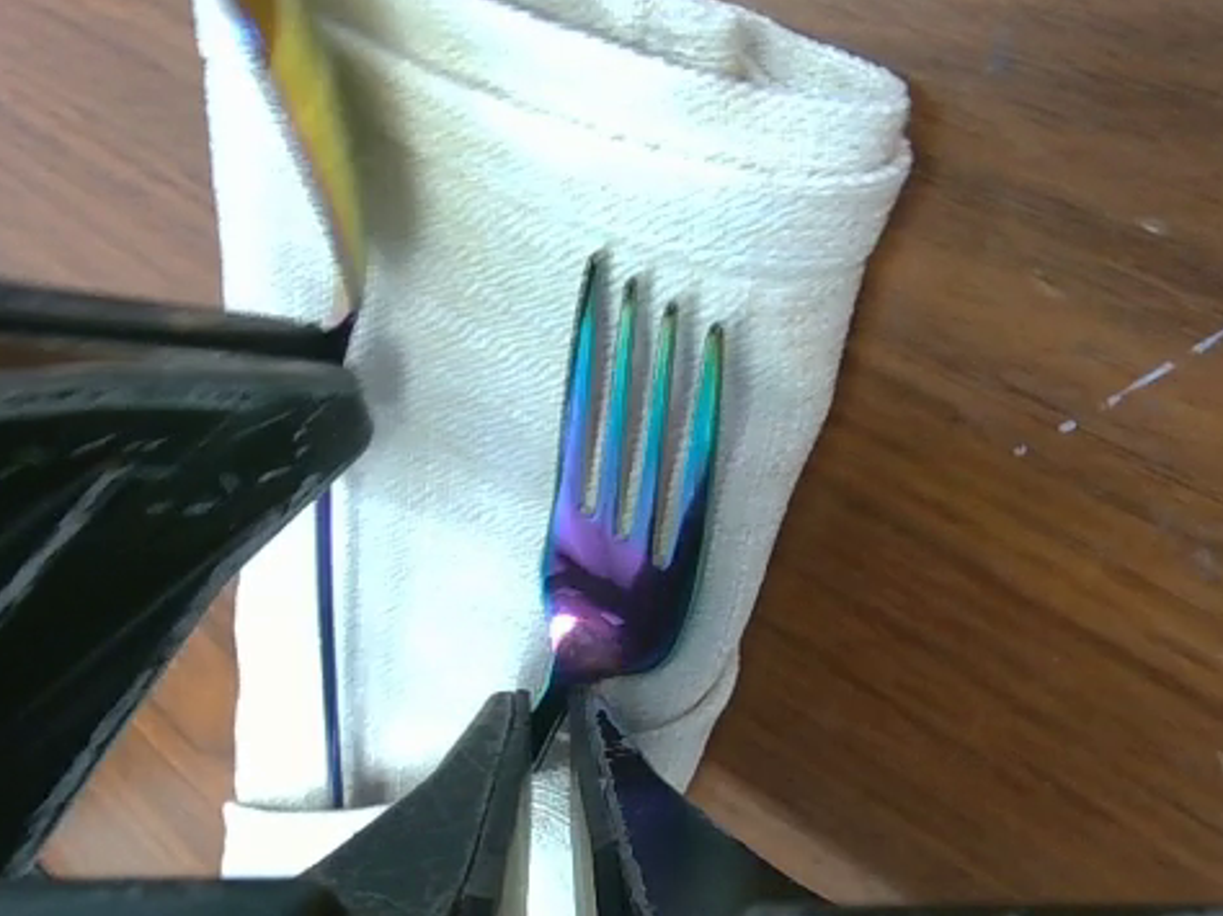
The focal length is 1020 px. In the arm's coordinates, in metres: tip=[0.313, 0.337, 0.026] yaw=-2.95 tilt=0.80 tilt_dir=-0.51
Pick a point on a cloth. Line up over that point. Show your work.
Cloth: at (553, 109)
Going straight down, the gripper lands at: (550, 713)
Error right in the picture ≈ 0.004 m
Error up in the picture ≈ 0.081 m
Picture right, in the arm's axes = (cos(yaw), sin(yaw)) = (cos(-2.95), sin(-2.95)) = (-0.982, -0.190)
Picture up, in the arm's axes = (-sin(yaw), cos(yaw)) = (0.190, -0.982)
Move = error right × picture right + error up × picture up = 0.004 × (-0.982, -0.190) + 0.081 × (0.190, -0.982) = (0.011, -0.080) m
Target = tip + move = (0.313, 0.337) + (0.011, -0.080) = (0.324, 0.257) m
Length of the move = √(0.011² + (-0.080)²) = 0.081 m
Lined up before the move (within 0.02 m)? 0.081 ≥ 0.02, so no
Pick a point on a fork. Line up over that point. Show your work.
Fork: at (617, 589)
Going straight down, the gripper lands at: (550, 713)
Error right in the picture ≈ 0.013 m
Error up in the picture ≈ 0.024 m
Picture right, in the arm's axes = (cos(yaw), sin(yaw)) = (cos(-2.95), sin(-2.95)) = (-0.982, -0.190)
Picture up, in the arm's axes = (-sin(yaw), cos(yaw)) = (0.190, -0.982)
Move = error right × picture right + error up × picture up = 0.013 × (-0.982, -0.190) + 0.024 × (0.190, -0.982) = (-0.008, -0.026) m
Target = tip + move = (0.313, 0.337) + (-0.008, -0.026) = (0.305, 0.311) m
Length of the move = √((-0.008)² + (-0.026)²) = 0.027 m
Lined up before the move (within 0.02 m)? 0.027 ≥ 0.02, so no
